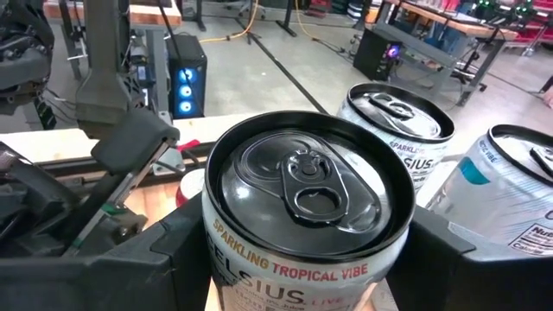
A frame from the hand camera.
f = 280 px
Q1. Camera-to-silver can near <494, 197> range? [cm]
A1. 12.6

Q2. What's the sideways correction so the jaws line up with the silver can near <494, 197>? [cm]
A2. right 9.0

